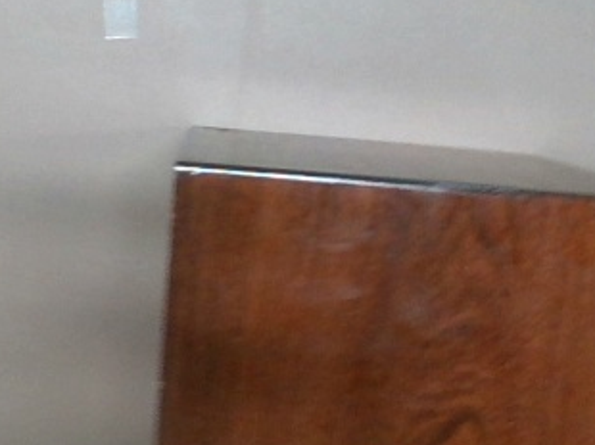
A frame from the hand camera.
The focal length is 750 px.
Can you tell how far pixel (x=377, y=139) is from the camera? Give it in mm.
569 millimeters

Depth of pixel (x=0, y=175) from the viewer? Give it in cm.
54.0 centimeters

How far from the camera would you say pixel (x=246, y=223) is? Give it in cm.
35.6 centimeters

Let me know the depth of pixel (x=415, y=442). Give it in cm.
39.0 centimeters

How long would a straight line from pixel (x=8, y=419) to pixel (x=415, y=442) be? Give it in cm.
35.1 centimeters

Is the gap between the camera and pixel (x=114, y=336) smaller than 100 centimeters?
Yes

